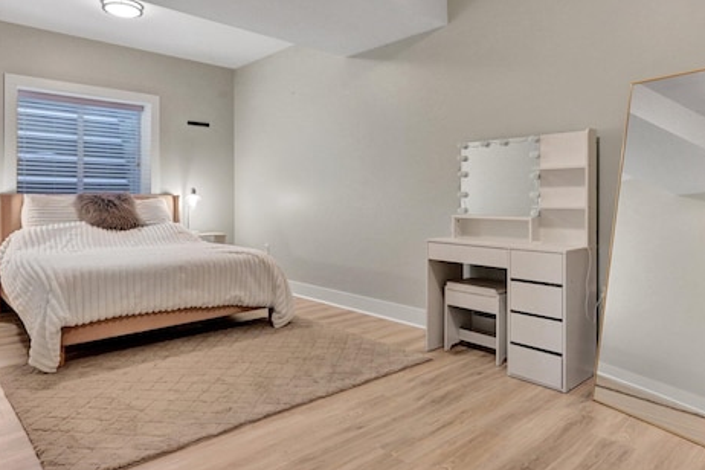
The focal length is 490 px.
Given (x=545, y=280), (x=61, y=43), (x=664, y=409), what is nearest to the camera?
(x=664, y=409)

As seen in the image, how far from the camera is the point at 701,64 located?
7.54 ft

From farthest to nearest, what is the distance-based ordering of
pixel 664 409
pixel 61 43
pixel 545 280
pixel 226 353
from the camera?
pixel 61 43 → pixel 226 353 → pixel 545 280 → pixel 664 409

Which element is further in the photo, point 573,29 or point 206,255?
point 206,255

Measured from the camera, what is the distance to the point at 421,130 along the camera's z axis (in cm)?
368

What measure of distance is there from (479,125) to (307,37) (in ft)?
5.05

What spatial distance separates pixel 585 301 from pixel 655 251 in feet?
1.64

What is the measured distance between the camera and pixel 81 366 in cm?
293

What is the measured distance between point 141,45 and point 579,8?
4252 mm

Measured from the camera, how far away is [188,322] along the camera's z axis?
3.62 metres

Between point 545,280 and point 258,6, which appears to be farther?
point 258,6

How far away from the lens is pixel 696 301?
212 centimetres

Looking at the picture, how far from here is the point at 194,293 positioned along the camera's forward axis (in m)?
3.40

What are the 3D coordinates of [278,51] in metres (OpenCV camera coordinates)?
(-0.79, -1.97, 5.12)

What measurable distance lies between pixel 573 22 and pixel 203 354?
302cm

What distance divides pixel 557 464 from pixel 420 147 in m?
2.43

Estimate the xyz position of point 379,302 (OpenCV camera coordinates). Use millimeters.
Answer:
(231, 560, 4114)

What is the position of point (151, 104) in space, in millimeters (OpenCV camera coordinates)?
(-2161, -1421, 5279)

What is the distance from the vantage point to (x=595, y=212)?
109 inches

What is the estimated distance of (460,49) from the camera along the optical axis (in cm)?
338

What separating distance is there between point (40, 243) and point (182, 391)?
228 centimetres

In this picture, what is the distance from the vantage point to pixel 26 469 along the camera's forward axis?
73.9 inches
